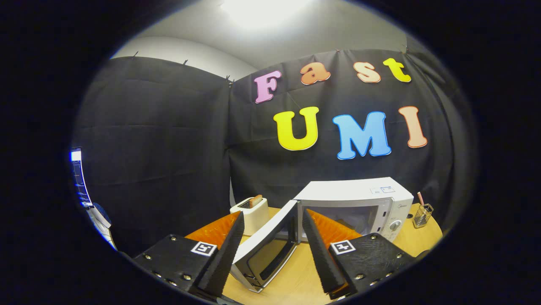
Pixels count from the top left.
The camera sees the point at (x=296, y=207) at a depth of 407 millimetres.
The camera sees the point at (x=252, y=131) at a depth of 1086 millimetres.
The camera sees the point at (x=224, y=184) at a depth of 1087 millimetres.
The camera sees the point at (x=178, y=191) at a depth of 730 millimetres.
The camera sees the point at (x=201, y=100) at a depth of 909 millimetres.
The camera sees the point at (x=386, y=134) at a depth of 607 millimetres.
